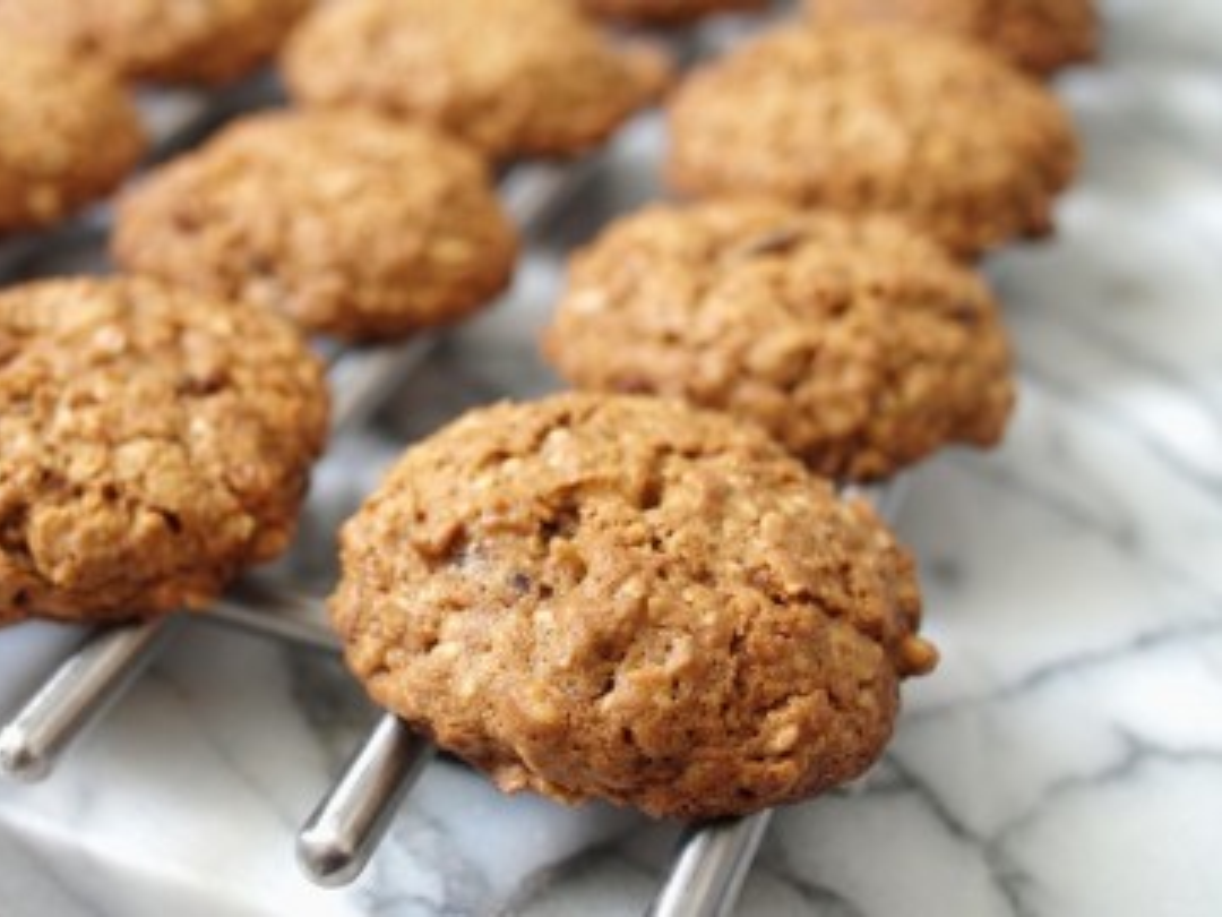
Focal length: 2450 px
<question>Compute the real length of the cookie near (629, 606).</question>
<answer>approx. 2.5 in</answer>
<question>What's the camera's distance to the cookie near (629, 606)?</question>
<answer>approx. 10.0 in</answer>
